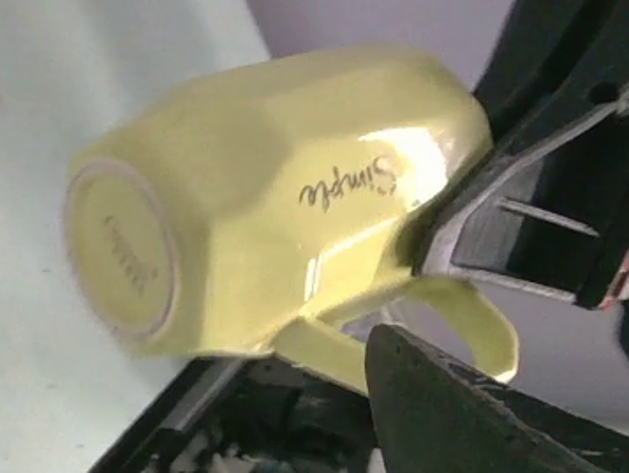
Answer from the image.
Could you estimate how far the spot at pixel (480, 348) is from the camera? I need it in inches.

9.2

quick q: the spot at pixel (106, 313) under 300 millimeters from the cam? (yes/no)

Yes.

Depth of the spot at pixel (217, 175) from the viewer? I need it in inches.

6.8

